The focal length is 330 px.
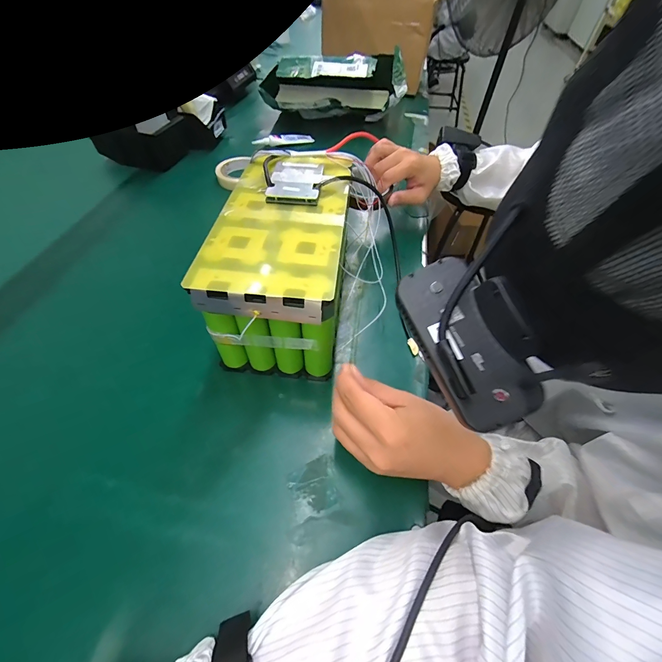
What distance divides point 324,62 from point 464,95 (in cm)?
201.1

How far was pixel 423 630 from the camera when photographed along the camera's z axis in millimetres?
206

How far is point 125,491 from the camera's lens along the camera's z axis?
318 millimetres

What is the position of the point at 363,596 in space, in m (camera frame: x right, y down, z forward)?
(0.022, 0.179, 0.222)

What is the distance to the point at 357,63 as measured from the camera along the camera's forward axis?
0.729 metres

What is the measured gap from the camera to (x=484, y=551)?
0.223 m

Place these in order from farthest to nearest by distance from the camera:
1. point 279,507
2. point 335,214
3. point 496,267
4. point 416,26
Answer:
point 416,26 > point 335,214 > point 279,507 > point 496,267

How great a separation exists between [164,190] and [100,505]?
65.0 centimetres

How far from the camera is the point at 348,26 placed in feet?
2.858

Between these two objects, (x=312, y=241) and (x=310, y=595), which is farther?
(x=312, y=241)

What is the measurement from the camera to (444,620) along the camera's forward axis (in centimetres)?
20.6

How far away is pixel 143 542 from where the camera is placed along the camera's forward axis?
0.969 feet

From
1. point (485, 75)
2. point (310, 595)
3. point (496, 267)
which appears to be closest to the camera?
point (496, 267)

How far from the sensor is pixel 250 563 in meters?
0.283

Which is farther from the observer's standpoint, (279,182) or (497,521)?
(279,182)

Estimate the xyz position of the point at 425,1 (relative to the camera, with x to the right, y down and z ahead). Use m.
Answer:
(0.227, -0.786, 0.781)

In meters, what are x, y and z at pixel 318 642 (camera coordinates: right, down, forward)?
(-0.008, 0.197, 0.207)

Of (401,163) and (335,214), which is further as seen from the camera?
(401,163)

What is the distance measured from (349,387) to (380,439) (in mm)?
51

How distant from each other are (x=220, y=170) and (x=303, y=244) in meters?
0.443

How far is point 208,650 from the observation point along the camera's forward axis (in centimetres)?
21.4

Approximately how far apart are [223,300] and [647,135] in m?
0.276

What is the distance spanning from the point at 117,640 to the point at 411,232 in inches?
24.00
